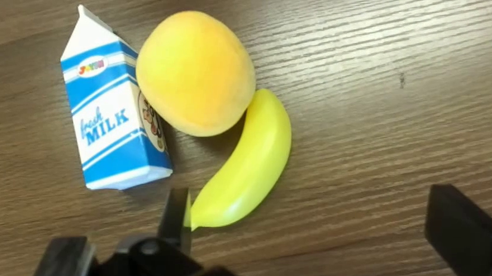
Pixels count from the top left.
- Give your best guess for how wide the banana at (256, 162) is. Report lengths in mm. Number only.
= 31
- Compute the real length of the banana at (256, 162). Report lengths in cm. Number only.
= 8.1
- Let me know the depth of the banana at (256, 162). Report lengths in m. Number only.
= 0.246
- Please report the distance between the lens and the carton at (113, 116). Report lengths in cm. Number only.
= 24.0
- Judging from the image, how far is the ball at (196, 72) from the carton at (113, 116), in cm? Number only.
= 5.6
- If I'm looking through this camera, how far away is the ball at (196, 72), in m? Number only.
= 0.218
